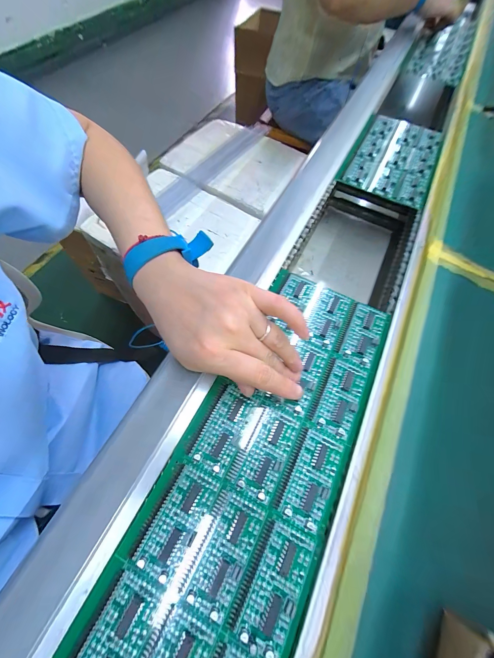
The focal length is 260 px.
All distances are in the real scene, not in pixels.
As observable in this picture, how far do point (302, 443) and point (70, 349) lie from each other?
0.31 metres

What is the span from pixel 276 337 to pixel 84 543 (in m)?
0.19

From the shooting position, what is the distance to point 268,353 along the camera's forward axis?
20.3 centimetres

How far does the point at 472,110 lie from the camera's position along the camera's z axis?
45.9 centimetres

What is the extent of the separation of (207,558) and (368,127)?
598mm

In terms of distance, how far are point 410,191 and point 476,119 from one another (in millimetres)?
247

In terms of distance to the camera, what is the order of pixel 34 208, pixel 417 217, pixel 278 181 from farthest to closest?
pixel 278 181 → pixel 417 217 → pixel 34 208

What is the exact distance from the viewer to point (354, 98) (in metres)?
0.46

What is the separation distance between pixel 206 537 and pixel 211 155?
850mm

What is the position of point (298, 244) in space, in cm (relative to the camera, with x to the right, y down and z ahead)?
(6.2, -10.1, 31.5)

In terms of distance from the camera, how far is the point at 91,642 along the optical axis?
0.16 meters

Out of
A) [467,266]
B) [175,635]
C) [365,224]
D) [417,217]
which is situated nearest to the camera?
[175,635]

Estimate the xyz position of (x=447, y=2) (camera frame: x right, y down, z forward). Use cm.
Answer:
(51.0, -83.0, 66.9)

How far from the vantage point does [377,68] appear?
53.3 centimetres

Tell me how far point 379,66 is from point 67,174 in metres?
0.66

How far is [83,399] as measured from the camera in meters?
0.34

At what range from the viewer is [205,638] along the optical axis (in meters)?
0.16

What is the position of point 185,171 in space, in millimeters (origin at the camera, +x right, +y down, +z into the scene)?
(-168, -427, 714)

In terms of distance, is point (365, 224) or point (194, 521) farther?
point (365, 224)

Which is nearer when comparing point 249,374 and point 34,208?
point 249,374

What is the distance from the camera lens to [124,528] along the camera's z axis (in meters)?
0.18

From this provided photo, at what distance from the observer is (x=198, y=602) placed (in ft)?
0.55

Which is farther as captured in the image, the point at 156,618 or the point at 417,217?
the point at 417,217
